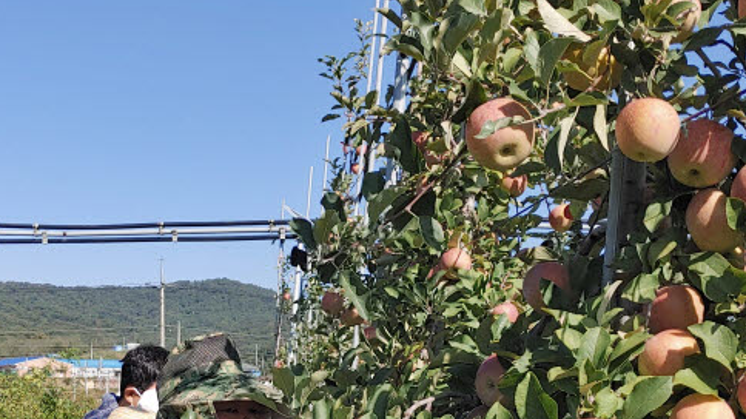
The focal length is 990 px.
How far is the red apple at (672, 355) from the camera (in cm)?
115.9
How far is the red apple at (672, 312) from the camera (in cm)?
119.2
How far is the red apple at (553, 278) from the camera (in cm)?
138.0
